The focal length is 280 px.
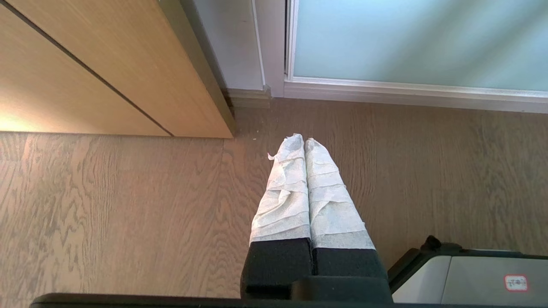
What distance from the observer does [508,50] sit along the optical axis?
532 millimetres

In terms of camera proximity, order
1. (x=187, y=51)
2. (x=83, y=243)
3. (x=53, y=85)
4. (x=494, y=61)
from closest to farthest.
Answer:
1. (x=187, y=51)
2. (x=53, y=85)
3. (x=494, y=61)
4. (x=83, y=243)

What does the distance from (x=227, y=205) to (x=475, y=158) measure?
0.659 m

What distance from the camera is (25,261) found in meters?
0.683

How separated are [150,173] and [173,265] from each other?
0.781 feet

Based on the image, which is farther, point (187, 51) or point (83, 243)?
point (83, 243)

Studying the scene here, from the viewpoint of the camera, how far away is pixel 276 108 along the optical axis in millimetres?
768

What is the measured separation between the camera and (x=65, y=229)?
2.283 feet

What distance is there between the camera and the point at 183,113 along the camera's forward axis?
555mm

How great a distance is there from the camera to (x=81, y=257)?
67.9 centimetres

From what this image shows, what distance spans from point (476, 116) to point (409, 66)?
305 millimetres

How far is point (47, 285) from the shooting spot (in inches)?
26.31

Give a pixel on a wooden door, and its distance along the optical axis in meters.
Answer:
[87, 61], 0.379 meters

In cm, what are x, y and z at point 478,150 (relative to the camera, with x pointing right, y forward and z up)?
(53.7, 73.6, 1.7)

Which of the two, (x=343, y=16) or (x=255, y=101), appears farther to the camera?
(x=255, y=101)

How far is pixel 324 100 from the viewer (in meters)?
0.772

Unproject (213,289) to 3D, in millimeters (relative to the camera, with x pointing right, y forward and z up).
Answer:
(-146, 658, -314)

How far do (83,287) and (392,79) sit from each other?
2.933ft
